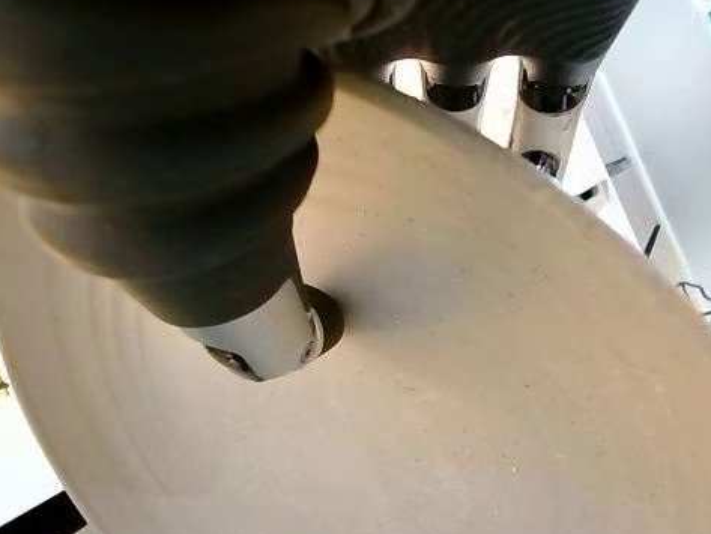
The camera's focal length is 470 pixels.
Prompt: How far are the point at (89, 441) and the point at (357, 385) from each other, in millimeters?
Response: Around 106mm.

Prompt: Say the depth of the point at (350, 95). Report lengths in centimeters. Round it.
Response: Around 8cm.

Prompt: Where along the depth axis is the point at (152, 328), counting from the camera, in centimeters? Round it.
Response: Around 16cm.

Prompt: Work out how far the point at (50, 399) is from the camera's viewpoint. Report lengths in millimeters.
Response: Around 165mm.

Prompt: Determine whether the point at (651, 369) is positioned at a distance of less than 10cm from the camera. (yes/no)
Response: Yes.

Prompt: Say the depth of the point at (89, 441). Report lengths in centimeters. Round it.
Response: Around 17cm.

